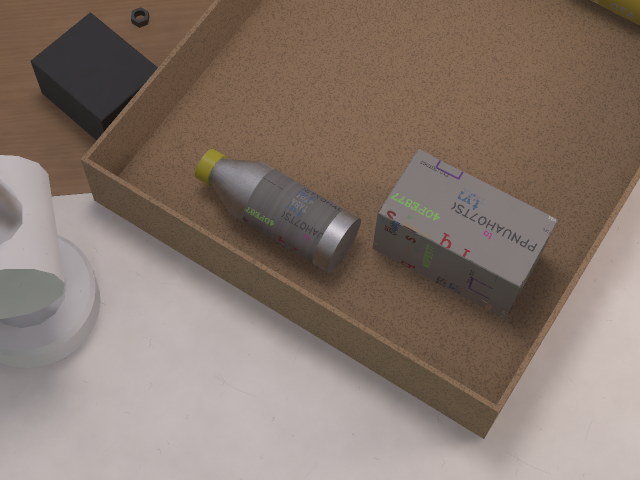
Q1. Kindly provide the distance between the box at x=91, y=74 and the bottle at x=281, y=208. Reply in plain English.
A1. Best guess: 214 millimeters.

Q2. Guess how far the box at x=91, y=74 is from the lens. Reply in plain English.
A2. I'd estimate 1035 millimeters.

Q3. Distance from the point at x=323, y=440 to the nut at x=140, y=13? Reply in plain English.
A3. Best guess: 454 millimeters.

Q4. Work out how far the bottle at x=281, y=208 is from the camera's viewpoint. Reply in plain English.
A4. I'd say 985 millimeters.

Q5. What's nearer the camera in this picture, the nut at x=140, y=13 or the point at x=323, y=440? Reply in plain English.
A5. the point at x=323, y=440

Q6. distance from camera to the point at x=68, y=24? Reply in plain English.
A6. Roughly 1124 millimeters.

